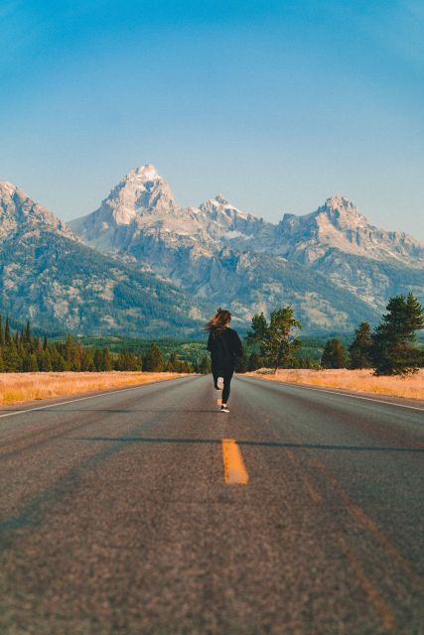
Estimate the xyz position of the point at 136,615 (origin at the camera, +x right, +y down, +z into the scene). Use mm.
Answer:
(-343, 1357, 2178)

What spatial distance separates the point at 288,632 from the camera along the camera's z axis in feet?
6.81

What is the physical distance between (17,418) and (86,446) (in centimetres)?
477

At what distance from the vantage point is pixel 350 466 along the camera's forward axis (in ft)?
19.0

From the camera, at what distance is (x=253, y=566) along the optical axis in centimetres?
277

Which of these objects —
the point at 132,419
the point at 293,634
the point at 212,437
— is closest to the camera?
the point at 293,634

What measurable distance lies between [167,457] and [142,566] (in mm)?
3424

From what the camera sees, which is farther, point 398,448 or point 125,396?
point 125,396

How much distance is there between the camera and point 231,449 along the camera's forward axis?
6703mm

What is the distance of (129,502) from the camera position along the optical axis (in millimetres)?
4074

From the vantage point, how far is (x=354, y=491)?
15.1 ft

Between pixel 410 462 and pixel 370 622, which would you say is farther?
pixel 410 462

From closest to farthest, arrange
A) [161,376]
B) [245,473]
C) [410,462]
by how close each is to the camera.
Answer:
[245,473] < [410,462] < [161,376]

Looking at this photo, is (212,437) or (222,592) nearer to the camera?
(222,592)

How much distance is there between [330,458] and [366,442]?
195 centimetres

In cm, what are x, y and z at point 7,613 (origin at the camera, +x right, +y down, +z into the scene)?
(-93, 135, 219)

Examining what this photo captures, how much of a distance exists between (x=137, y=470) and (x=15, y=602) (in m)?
3.08

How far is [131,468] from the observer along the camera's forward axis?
17.9 ft

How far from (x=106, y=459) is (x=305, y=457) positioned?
255 cm

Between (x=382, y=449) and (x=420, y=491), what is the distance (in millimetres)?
2535

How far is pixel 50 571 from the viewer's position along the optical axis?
2.64 meters

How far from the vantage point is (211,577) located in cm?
258

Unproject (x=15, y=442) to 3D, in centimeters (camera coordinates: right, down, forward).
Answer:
(-305, 193, 742)
